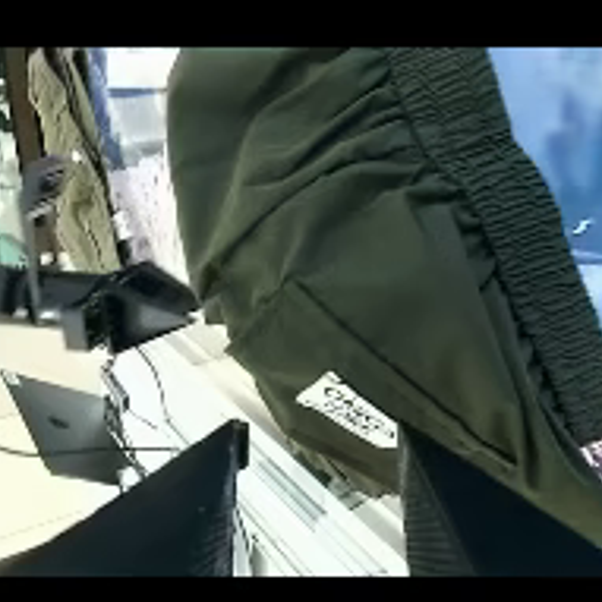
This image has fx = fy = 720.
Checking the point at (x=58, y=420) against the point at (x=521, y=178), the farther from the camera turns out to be the point at (x=58, y=420).
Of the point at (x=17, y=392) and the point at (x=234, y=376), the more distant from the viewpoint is the point at (x=17, y=392).
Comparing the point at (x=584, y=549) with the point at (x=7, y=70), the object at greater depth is the point at (x=7, y=70).
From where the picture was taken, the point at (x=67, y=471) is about 109.5 cm away.
